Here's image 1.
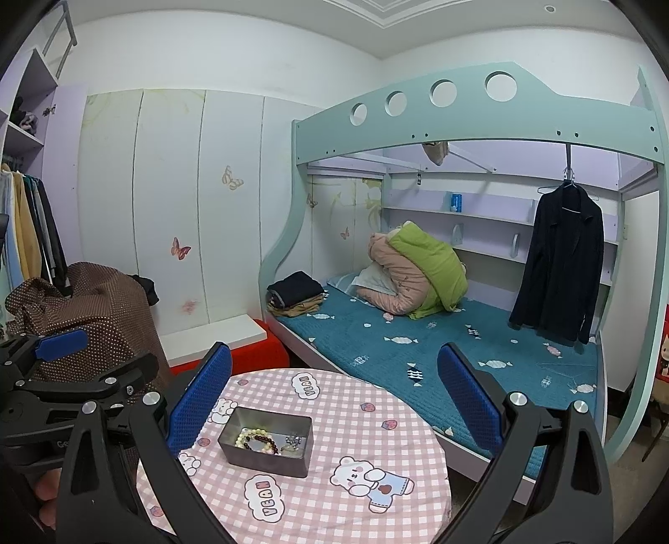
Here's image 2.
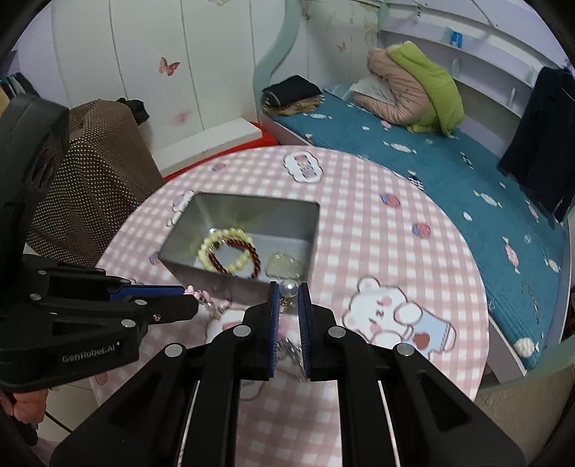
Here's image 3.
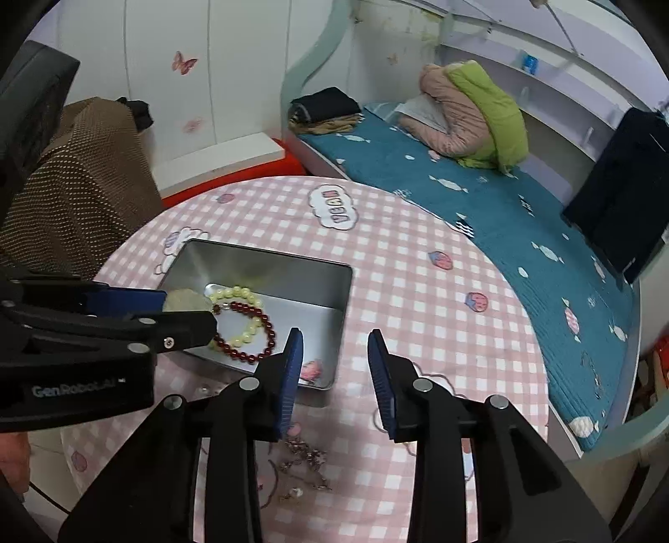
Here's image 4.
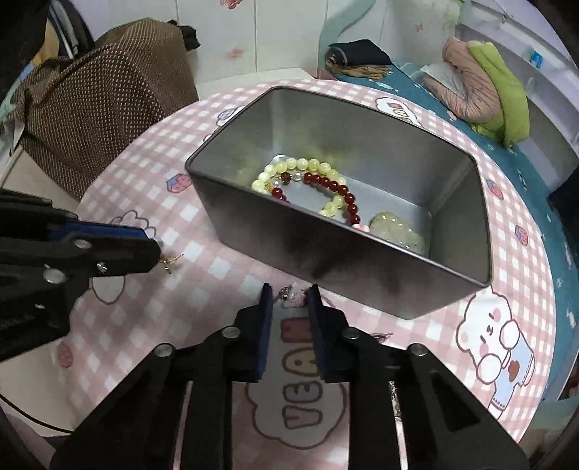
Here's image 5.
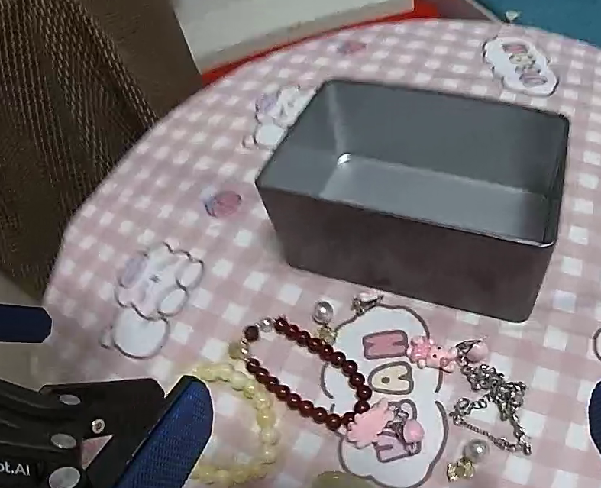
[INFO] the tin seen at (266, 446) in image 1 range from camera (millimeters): 373
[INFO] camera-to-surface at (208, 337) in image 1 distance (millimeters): 1311
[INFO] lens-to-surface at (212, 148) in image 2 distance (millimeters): 1061
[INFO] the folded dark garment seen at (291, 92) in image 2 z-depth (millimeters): 1095
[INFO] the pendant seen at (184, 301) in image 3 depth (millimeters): 128
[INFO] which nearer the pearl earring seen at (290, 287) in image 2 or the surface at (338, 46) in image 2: pearl earring seen at (290, 287) in image 2
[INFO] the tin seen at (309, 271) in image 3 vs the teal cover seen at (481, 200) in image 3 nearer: tin
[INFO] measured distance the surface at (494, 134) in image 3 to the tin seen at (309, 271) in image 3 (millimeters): 1241
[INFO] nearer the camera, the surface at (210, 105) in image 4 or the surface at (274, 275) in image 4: surface at (274, 275) in image 4
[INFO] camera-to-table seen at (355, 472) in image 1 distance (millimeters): 331
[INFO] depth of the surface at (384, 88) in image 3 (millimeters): 1350
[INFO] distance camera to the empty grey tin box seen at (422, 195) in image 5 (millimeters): 284
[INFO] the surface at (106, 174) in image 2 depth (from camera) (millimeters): 459
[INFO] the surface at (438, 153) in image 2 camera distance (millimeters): 895
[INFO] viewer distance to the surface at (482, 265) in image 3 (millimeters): 290
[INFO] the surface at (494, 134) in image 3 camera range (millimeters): 918
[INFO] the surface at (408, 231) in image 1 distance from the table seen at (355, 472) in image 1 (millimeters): 1437
